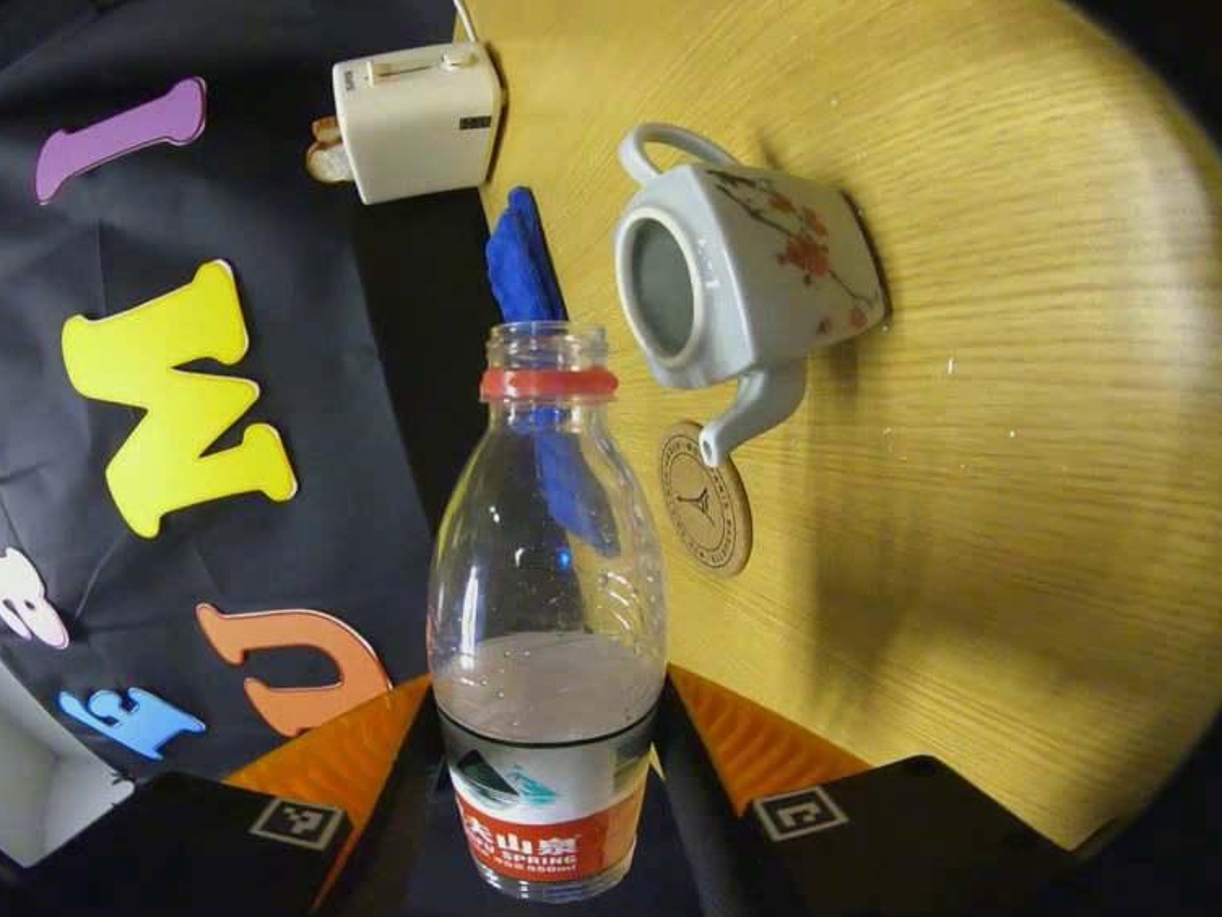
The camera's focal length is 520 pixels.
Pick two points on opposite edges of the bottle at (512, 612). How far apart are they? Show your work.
True span ≈ 4.9 cm
Endpoints: (429, 612), (663, 612)
Span in pixels = 663 − 429 = 234 px
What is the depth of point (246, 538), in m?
0.583
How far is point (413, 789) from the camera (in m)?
0.086
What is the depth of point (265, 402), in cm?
54.4
